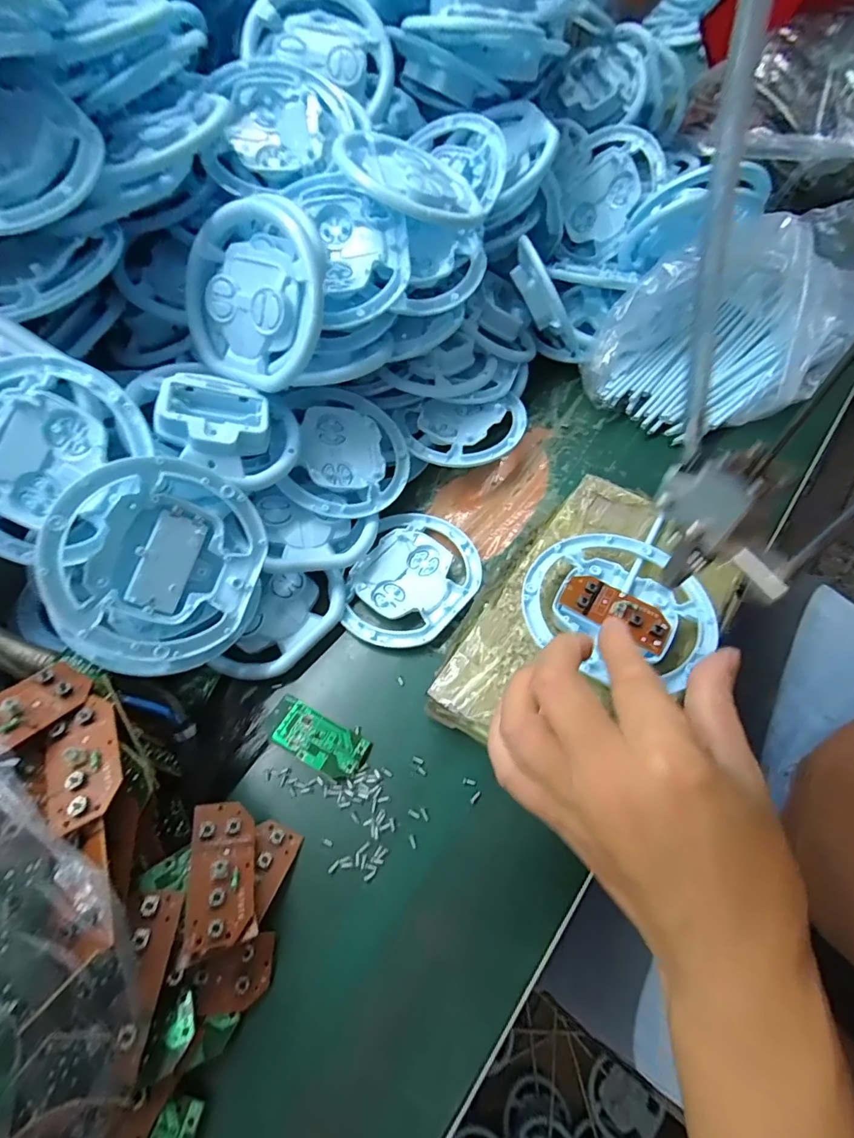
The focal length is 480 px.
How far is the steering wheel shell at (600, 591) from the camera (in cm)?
28.4
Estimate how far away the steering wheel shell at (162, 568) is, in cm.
26.3
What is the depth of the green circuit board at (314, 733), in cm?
28.6
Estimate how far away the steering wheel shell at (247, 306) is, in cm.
29.6
